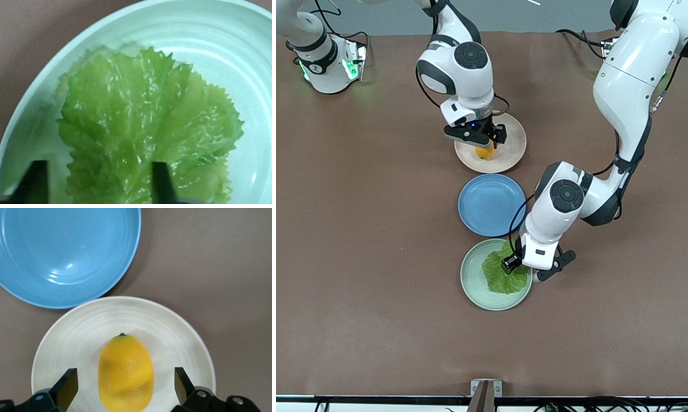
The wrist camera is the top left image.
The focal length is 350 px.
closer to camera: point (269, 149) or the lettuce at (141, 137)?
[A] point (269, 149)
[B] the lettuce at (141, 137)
B
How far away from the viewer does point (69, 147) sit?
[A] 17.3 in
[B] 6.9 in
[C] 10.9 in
B
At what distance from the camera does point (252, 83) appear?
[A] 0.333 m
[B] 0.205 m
B
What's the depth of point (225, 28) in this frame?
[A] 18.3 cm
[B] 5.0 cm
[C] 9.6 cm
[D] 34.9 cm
A
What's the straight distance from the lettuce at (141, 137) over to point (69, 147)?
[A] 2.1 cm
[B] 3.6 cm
B
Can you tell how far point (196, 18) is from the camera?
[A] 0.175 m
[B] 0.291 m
A
